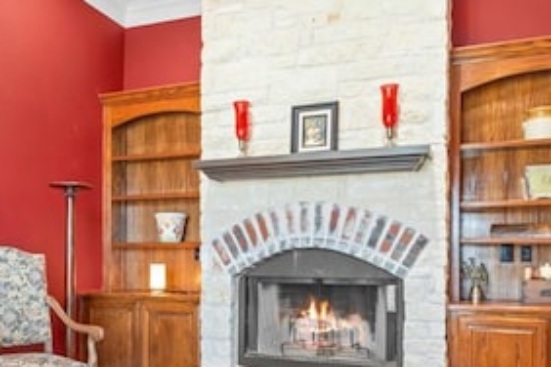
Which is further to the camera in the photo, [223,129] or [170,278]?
[170,278]

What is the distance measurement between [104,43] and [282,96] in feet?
6.21

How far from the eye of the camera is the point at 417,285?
3.38m

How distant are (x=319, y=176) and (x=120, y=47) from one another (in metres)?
2.43

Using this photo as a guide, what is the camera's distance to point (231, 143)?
12.6 feet

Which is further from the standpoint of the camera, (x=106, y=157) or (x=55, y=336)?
(x=106, y=157)

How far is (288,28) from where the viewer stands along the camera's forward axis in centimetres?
384

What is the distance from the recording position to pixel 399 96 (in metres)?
3.55

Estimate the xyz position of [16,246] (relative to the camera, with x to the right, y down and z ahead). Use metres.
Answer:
(-1.76, 0.43, 3.67)

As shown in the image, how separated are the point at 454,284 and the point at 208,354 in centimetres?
171

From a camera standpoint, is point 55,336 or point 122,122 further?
point 122,122

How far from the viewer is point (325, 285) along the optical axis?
3.74 metres

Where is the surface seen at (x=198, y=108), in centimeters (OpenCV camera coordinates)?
(-61, -56, 444)

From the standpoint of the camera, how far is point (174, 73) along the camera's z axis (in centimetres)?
493

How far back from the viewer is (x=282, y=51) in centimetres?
383

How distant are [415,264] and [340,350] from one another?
769 millimetres

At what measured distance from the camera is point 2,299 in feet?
9.92

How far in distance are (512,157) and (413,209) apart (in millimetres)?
1009

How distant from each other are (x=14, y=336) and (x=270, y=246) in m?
1.65

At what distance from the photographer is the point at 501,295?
12.7ft

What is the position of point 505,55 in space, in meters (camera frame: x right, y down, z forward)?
(1.43, -0.78, 3.79)
